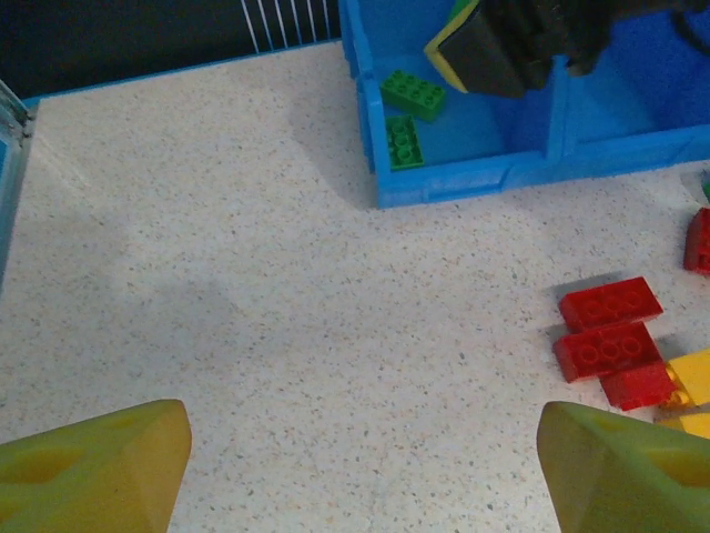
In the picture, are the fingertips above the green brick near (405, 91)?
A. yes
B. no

B.

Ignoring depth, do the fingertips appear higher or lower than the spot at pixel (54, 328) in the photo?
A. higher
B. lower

B.

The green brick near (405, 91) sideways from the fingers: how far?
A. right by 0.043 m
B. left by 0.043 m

A.

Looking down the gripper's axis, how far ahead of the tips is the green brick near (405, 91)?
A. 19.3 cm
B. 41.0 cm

B.

